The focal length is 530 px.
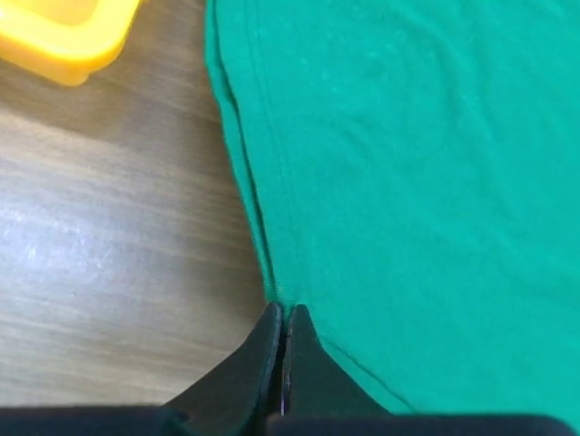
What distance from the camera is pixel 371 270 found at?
0.26 metres

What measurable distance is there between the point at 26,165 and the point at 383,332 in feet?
0.58

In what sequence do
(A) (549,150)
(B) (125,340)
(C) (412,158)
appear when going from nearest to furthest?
(B) (125,340), (C) (412,158), (A) (549,150)

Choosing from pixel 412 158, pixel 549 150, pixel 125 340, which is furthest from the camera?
pixel 549 150

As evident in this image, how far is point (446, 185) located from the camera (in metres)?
0.29

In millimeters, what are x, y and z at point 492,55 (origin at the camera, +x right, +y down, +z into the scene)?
(118, -95, 311)

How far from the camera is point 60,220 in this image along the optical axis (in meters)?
0.23

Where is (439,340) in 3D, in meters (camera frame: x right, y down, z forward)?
(0.078, 0.064, 0.271)

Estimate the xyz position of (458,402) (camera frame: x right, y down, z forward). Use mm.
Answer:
(88, 97, 269)

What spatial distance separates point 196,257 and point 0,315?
8.1cm

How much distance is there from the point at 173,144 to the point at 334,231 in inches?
3.39

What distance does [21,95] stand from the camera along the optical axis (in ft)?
0.76

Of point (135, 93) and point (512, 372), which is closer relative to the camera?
point (135, 93)

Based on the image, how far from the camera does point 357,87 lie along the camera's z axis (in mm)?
279

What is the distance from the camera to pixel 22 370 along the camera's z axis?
8.30 inches

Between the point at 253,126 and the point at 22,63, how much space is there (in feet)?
0.32

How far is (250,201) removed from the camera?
0.788 feet

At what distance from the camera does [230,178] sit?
0.26 m

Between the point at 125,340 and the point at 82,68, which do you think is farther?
the point at 125,340

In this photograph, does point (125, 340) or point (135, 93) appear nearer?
point (125, 340)

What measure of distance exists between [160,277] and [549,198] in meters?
0.23

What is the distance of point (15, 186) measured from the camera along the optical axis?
0.22 m
